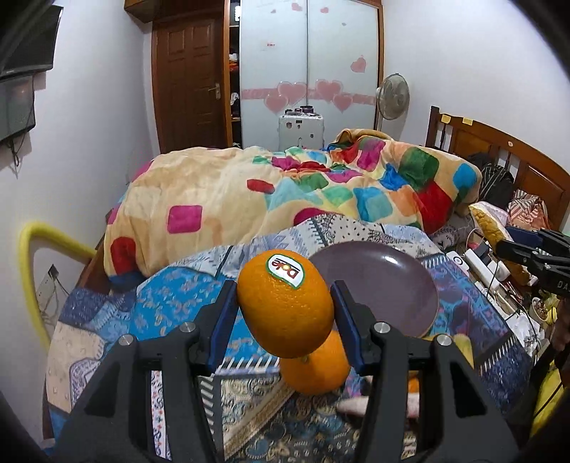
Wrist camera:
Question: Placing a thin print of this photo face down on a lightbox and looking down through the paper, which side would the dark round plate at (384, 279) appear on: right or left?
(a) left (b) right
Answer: (a)

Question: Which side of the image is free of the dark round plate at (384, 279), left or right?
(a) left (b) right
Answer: (a)

